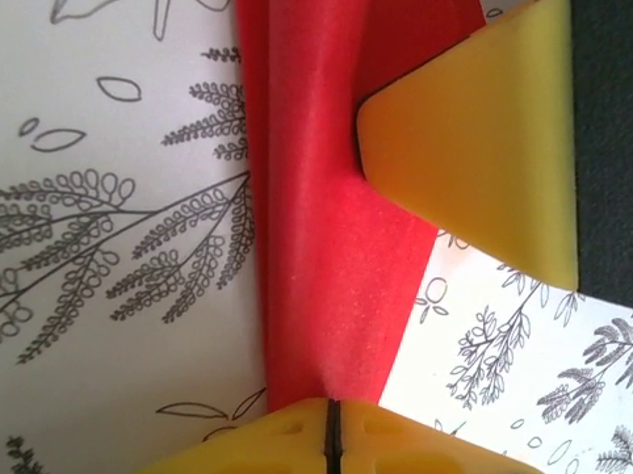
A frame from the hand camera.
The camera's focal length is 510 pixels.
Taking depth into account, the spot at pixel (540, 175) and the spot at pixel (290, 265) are 40 mm apart.
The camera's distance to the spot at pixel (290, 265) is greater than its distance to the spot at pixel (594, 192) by 25 mm.
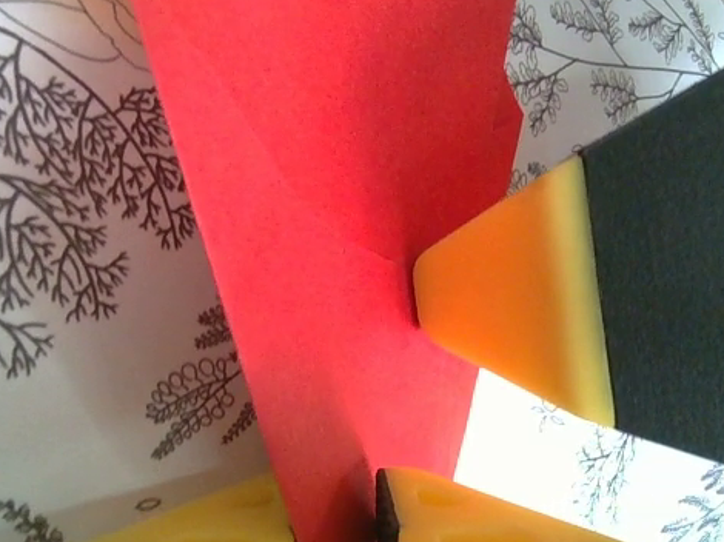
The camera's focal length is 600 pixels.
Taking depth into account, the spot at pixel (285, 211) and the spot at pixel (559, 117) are 78 mm apart.
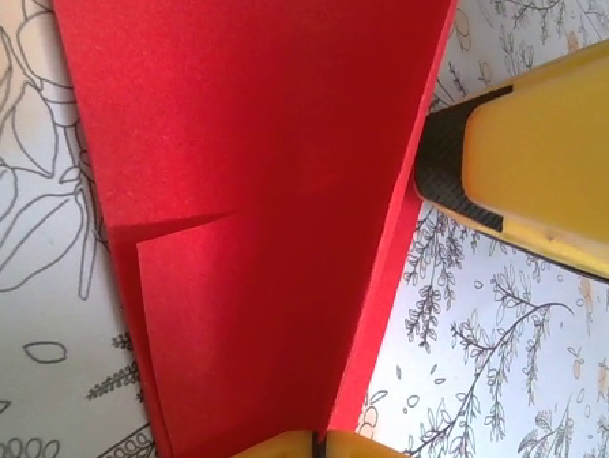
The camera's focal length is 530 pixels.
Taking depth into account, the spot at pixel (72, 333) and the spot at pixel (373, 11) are 76 mm apart.
